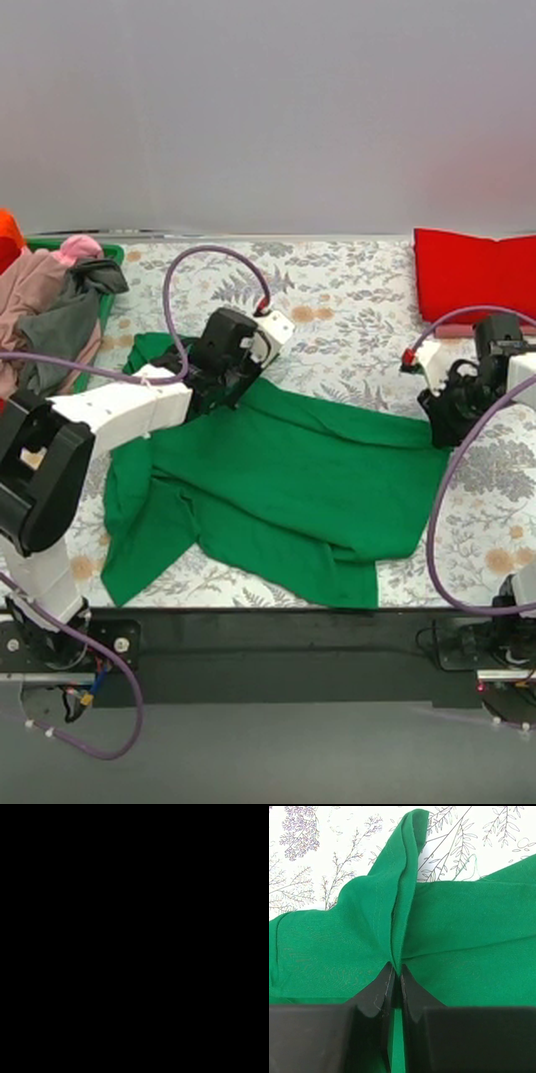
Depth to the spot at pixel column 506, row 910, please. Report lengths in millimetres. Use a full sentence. The estimated depth of the spot at pixel column 506, row 910 from the camera is 164 mm.
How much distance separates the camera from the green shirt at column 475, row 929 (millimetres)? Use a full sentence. The camera is separated from the green shirt at column 475, row 929 by 173 mm.
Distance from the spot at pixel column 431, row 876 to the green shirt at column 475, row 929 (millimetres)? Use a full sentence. The Euclidean distance from the green shirt at column 475, row 929 to the spot at pixel column 431, row 876 measures 58 mm.
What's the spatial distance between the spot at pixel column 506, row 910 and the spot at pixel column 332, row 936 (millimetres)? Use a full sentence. The spot at pixel column 332, row 936 lies at a distance from the spot at pixel column 506, row 910 of about 144 mm.
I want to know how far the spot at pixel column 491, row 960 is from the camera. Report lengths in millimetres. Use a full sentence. The camera sees the spot at pixel column 491, row 960 at a depth of 178 mm.
